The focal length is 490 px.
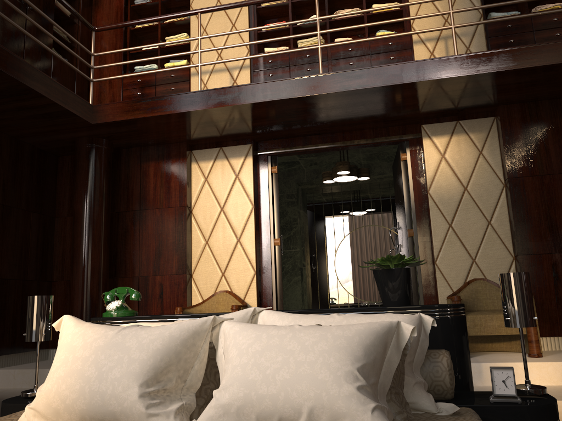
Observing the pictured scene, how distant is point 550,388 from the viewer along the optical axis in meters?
2.86

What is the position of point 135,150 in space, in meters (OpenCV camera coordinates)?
(-1.38, -0.57, 4.60)

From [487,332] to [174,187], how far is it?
9.29 feet

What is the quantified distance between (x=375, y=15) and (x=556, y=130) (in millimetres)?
1928

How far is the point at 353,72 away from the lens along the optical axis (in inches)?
141

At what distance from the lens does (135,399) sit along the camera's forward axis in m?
1.17

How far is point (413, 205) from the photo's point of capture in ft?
13.8

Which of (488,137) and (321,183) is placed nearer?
(488,137)

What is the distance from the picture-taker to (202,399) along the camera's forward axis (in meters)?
1.34

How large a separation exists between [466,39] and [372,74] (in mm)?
1233

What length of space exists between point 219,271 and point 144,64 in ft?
8.32

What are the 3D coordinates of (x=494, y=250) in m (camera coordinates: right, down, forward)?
(1.68, 0.31, 3.84)

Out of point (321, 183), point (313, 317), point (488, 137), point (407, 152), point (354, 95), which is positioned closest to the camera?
point (313, 317)

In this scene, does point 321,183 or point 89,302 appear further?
point 321,183

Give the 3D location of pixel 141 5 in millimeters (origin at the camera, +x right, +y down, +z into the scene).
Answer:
(-1488, -2189, 5183)

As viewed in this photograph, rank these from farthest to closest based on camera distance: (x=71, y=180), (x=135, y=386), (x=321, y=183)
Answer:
(x=321, y=183), (x=71, y=180), (x=135, y=386)

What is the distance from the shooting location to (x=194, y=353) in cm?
131

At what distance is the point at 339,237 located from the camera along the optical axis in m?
6.06

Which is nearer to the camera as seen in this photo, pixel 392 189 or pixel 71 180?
pixel 71 180

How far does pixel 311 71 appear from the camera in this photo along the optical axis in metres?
4.52

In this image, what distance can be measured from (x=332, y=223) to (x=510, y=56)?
3.16m

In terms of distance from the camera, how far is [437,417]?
127cm

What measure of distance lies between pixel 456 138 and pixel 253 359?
11.2 ft
